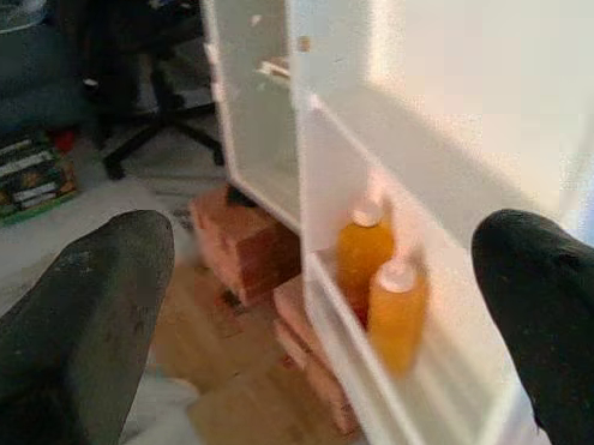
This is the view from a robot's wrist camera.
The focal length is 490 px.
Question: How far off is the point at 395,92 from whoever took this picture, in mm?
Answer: Roughly 467 mm.

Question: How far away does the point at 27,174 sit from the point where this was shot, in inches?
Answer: It's 51.5 in away.

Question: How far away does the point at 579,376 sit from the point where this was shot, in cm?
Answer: Roughly 6.9 cm from the viewpoint.

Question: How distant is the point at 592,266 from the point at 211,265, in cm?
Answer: roughly 109.8 cm

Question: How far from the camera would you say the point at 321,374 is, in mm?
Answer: It's roughly 830 mm from the lens.

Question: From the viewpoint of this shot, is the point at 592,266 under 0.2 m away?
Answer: Yes

